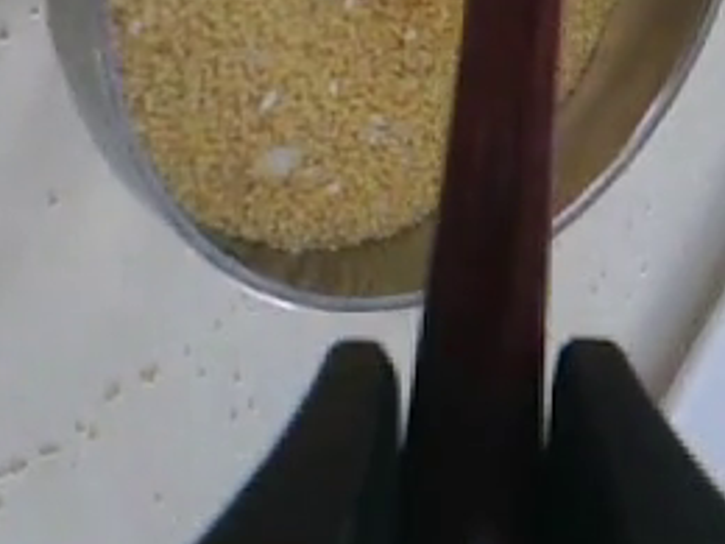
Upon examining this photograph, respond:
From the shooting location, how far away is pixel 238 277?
0.717ft

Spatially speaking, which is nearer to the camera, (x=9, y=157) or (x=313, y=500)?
(x=313, y=500)

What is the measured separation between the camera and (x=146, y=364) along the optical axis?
0.995 ft

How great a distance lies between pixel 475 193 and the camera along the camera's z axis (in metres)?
0.108

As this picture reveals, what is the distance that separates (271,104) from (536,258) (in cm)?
12.6

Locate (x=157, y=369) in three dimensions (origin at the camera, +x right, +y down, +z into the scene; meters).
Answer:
(-0.043, 0.020, 0.306)

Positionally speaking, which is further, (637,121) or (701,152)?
(701,152)

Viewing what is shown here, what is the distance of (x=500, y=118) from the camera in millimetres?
107

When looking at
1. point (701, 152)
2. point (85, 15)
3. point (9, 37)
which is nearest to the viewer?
point (85, 15)

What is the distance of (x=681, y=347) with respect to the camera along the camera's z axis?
42.4cm

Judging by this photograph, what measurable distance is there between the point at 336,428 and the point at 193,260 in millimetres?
200

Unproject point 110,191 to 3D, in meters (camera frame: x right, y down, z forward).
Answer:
(-0.050, -0.016, 0.278)

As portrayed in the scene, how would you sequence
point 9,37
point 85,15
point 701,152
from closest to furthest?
1. point 85,15
2. point 9,37
3. point 701,152

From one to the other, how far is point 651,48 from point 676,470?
7.35 inches

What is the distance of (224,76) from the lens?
0.221 meters

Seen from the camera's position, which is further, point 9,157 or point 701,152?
point 701,152

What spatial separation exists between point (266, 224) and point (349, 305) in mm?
20

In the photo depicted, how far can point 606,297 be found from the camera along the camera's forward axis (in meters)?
0.391

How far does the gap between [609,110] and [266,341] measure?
0.327 feet

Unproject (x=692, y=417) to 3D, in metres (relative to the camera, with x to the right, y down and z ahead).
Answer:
(0.105, 0.046, 0.440)

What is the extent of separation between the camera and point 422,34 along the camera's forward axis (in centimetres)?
25.1

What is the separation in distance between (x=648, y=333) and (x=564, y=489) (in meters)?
0.318

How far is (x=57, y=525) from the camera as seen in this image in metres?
0.309
